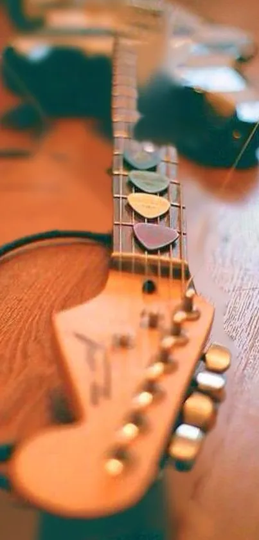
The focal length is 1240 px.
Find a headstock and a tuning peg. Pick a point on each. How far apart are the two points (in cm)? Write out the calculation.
Headstock: pixel (115, 398), depth ≈ 62.5 cm
Tuning peg: pixel (186, 446), depth ≈ 61.6 cm
Gap across the image ≈ 4.2 cm
Depth gap = 62.5 - 61.6 = 0.9 cm
Distance = sqrt(gap across the image^2 + depth gap^2) = sqrt(4.2^2 + 0.9^2) = 4.3 cm
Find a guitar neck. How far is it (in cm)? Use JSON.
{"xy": [122, 170], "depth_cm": 81.6}
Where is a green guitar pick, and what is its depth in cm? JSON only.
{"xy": [148, 181], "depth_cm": 80.4}
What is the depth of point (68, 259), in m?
0.799
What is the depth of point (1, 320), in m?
0.750
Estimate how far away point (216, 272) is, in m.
0.797
